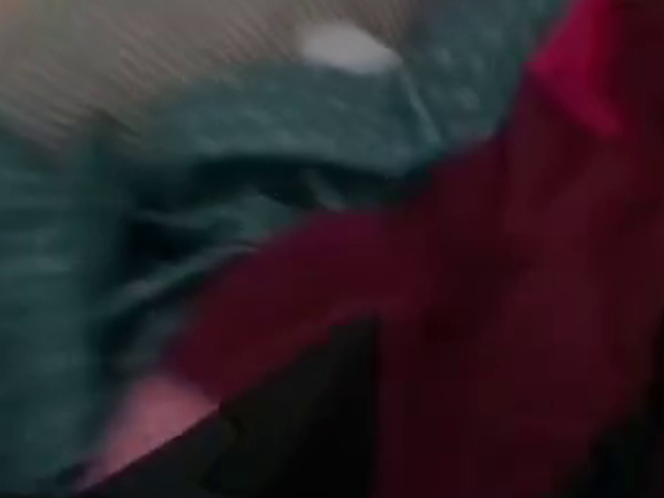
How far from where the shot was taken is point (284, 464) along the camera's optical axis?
0.07 meters

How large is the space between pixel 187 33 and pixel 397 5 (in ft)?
0.30

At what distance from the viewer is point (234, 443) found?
0.229 feet

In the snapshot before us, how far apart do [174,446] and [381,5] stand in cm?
25.5

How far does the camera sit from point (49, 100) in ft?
0.78

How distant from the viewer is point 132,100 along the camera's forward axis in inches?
10.11

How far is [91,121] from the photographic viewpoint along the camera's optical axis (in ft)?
0.83

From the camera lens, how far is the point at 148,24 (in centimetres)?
24.1

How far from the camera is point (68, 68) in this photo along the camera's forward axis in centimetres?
23.5

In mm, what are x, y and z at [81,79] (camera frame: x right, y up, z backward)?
(-75, 52, -241)

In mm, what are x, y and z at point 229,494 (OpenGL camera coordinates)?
(-8, -19, -61)

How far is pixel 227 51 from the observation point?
26.8cm

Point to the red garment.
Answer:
[628, 185]
